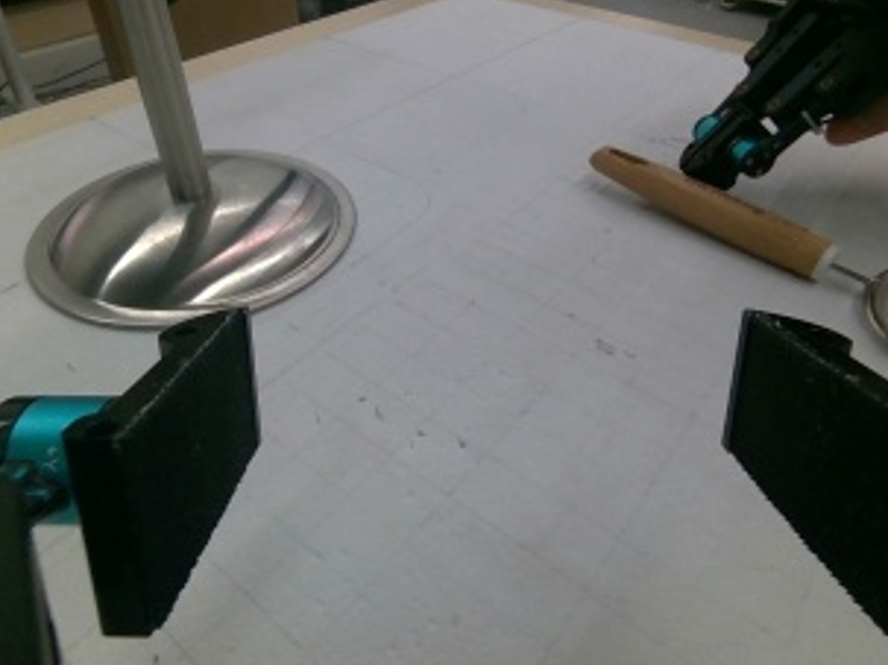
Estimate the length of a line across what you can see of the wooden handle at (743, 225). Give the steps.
Real size ~ 12.2 cm
Edges: (592, 158), (828, 263)
Apparent size = sqrt((828 - 592)**2 + (263 - 158)**2) = 258 px
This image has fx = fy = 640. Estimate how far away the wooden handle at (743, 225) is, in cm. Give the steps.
Depth = focal length * real size / apparent size = 640 * 12.2 / 258 = 30.3 cm
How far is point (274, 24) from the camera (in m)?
1.843
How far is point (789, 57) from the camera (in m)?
0.308
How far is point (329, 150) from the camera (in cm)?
37.0
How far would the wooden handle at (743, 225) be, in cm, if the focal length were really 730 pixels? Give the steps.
Depth = focal length * real size / apparent size = 730 * 12.2 / 258 = 34.5 cm
